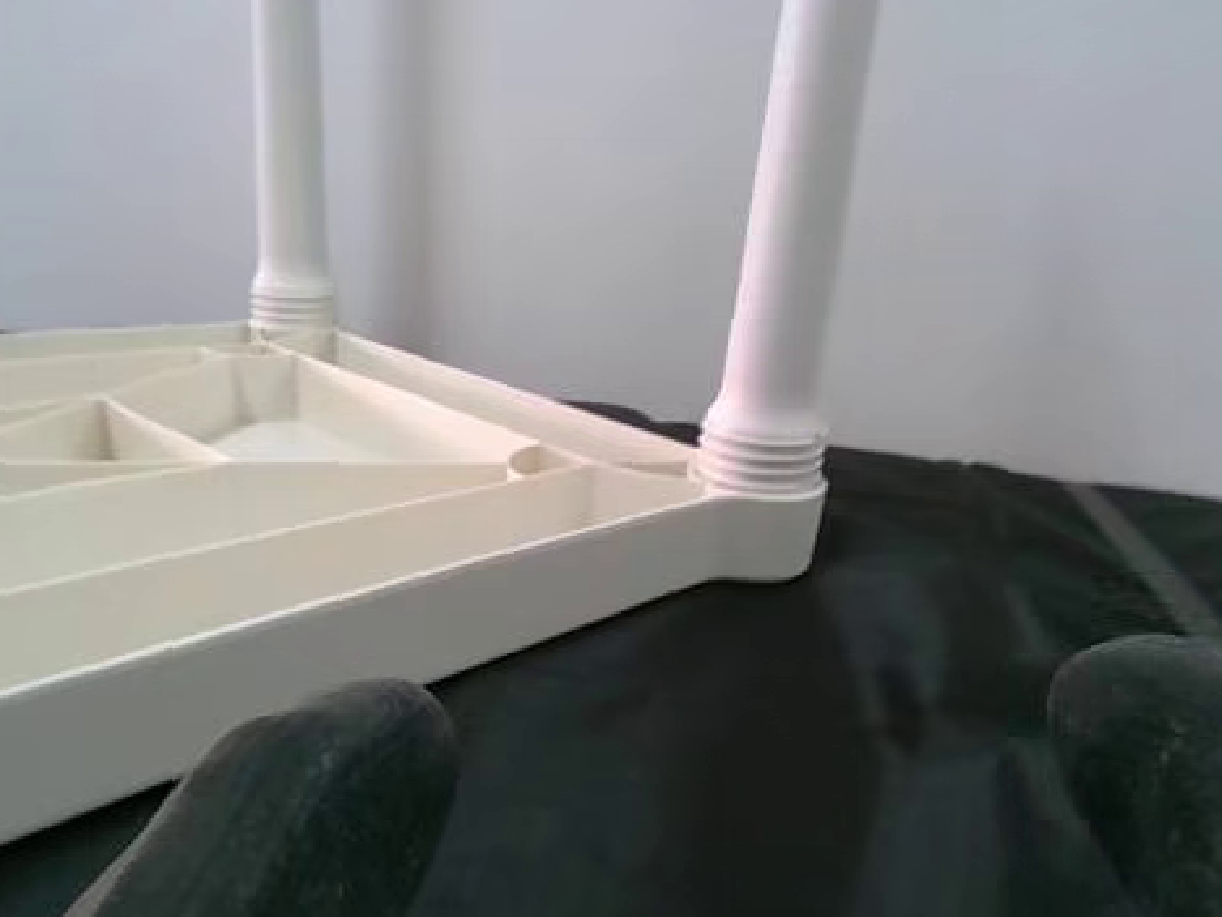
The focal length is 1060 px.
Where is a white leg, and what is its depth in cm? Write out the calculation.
Location: (293, 265)
Edge pixels: (257, 158), (322, 158)
Size in pixels = 322 - 257 = 65 px
Actual size ≈ 2.9 cm
Depth = focal length · actual size / size in pixels = 1060 · 2.9 / 65 = 47.3 cm
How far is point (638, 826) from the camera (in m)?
0.26
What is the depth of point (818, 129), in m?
0.33
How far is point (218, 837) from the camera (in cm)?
6.7
